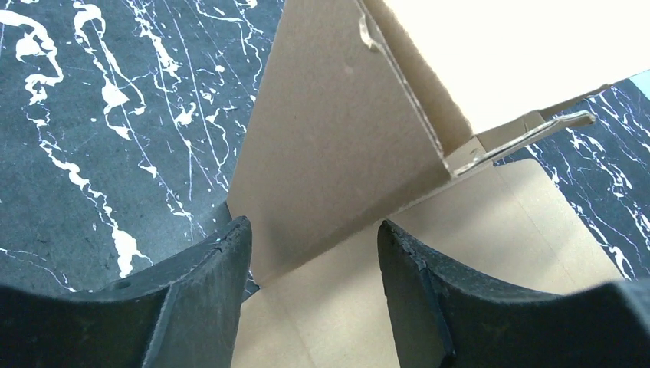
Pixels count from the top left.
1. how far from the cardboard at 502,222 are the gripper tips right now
22.9 cm
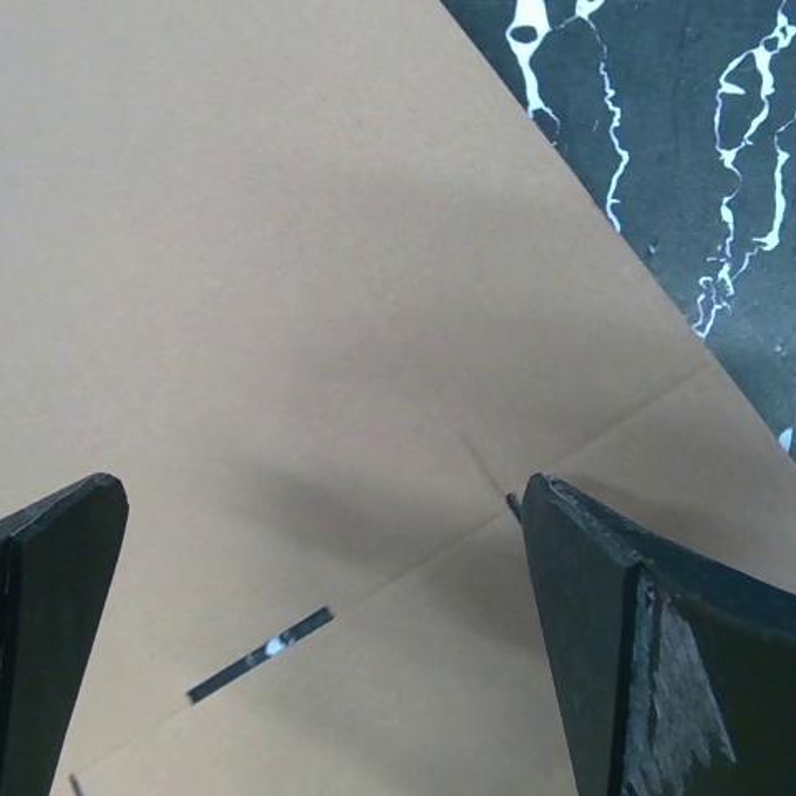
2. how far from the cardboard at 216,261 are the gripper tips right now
10.3 cm
